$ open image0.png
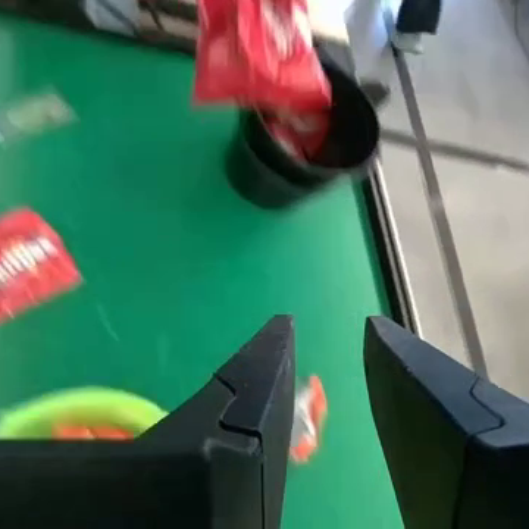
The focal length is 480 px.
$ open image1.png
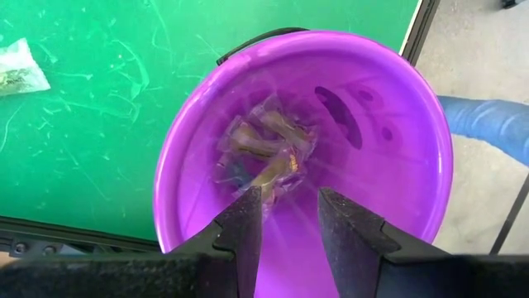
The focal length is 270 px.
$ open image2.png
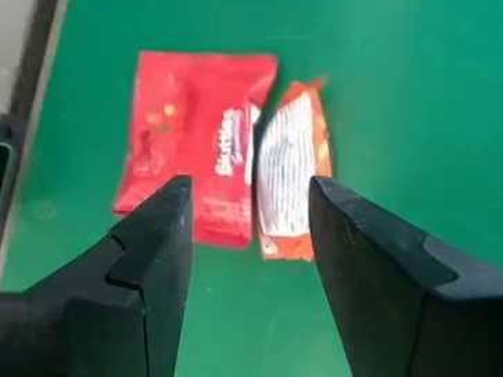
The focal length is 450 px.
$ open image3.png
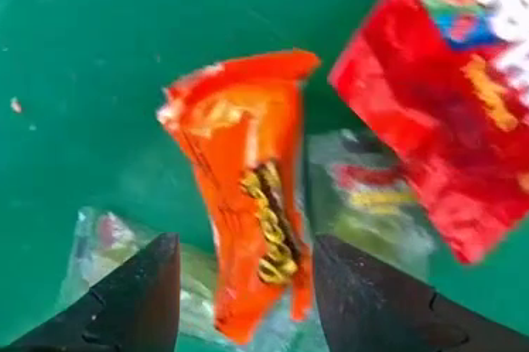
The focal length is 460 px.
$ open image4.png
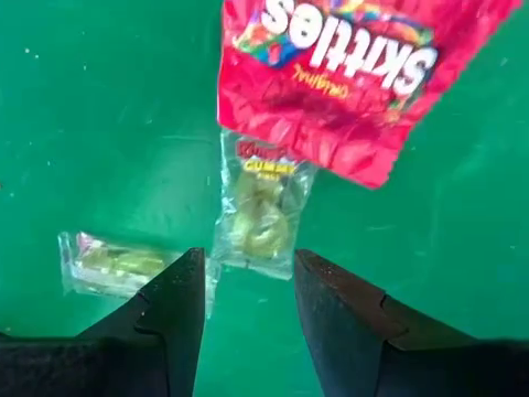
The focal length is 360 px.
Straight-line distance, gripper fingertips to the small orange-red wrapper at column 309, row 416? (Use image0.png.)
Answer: 36.2 cm.
